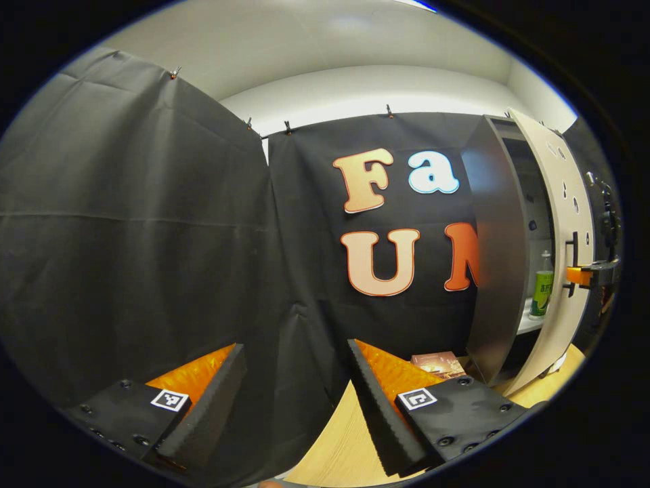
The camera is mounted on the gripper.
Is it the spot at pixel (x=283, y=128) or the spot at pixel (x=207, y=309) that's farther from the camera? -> spot at pixel (x=283, y=128)
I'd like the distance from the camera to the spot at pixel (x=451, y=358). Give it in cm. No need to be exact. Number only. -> 59
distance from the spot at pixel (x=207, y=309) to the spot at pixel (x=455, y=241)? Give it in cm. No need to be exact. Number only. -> 94
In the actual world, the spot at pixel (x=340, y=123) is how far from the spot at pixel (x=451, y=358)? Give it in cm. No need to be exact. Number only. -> 130
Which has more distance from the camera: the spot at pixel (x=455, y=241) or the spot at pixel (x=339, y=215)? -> spot at pixel (x=339, y=215)
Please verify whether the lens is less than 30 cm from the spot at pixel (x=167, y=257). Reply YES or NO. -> NO
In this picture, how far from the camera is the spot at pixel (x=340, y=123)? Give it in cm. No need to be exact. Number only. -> 98
